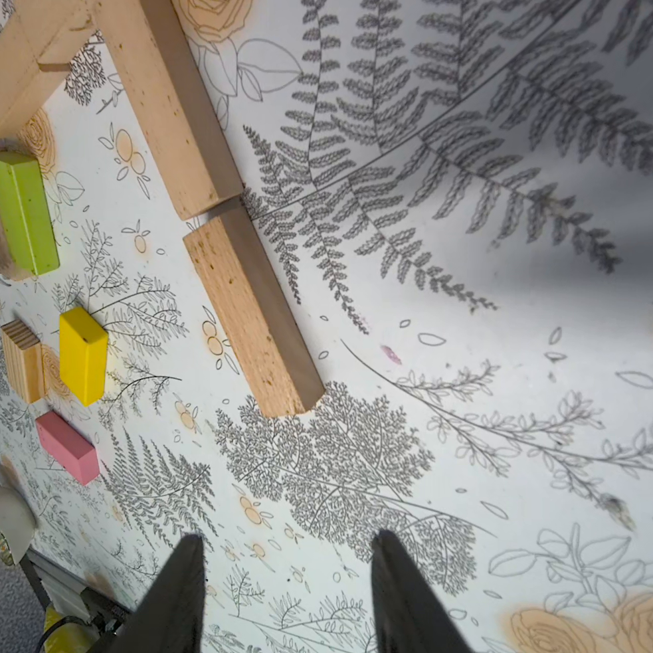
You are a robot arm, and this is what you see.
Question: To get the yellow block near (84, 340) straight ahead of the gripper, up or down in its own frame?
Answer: down

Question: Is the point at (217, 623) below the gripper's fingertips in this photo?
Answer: yes

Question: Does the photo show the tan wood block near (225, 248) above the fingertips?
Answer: yes

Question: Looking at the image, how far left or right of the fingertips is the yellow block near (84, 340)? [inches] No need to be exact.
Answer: 5 in left

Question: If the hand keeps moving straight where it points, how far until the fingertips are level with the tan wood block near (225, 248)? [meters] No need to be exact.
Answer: ~0.09 m

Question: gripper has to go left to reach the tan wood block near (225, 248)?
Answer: yes

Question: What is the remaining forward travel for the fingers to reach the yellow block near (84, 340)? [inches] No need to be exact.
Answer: ~6 in

